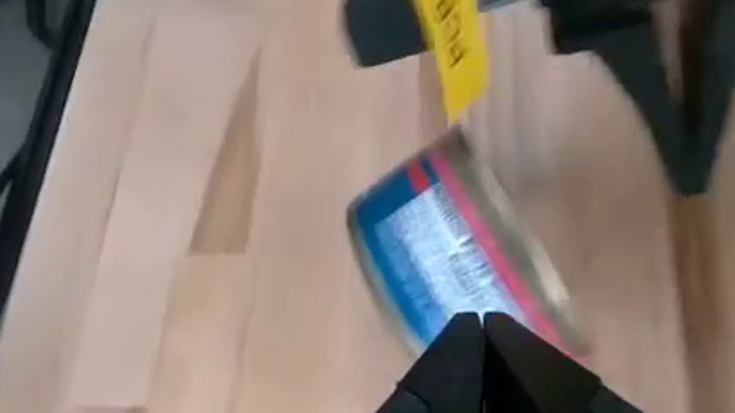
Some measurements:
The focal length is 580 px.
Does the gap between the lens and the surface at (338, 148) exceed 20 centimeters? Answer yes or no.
yes
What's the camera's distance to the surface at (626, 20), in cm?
15.2
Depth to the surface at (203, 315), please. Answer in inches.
10.6
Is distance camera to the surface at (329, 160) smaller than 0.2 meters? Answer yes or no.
no
